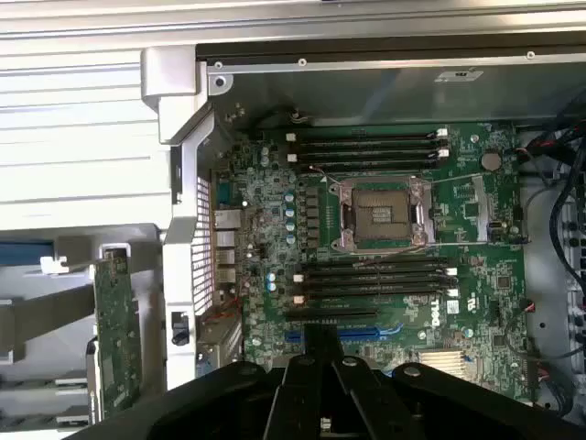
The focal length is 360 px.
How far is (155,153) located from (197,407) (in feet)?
1.14

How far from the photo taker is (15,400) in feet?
1.21

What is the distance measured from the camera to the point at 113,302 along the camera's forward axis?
31.7 centimetres

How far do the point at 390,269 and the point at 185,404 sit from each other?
0.30 m

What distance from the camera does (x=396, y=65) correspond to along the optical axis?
21.5 cm

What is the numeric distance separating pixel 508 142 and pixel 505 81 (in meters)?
0.13

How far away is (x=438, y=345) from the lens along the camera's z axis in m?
0.36

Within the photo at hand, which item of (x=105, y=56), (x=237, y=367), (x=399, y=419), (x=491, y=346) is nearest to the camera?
(x=399, y=419)

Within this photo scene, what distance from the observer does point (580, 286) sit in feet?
1.12

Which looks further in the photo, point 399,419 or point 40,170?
point 40,170

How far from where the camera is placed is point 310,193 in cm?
35.7

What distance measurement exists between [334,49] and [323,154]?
153 mm

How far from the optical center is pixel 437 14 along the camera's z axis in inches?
14.73

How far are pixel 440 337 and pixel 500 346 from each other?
60 millimetres

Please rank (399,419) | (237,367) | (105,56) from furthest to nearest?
(105,56)
(237,367)
(399,419)

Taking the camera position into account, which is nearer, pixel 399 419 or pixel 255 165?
pixel 399 419

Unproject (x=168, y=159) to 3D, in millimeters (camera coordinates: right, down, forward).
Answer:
(-78, -41, 229)

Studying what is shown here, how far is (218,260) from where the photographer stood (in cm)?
34.2

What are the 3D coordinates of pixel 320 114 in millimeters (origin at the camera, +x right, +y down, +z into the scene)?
(26, -100, 328)

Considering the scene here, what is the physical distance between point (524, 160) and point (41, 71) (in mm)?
518

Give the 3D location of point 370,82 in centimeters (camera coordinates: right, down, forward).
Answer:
(5.3, -9.6, 24.5)

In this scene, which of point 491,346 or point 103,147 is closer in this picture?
point 491,346

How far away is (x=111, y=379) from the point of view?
0.31 meters
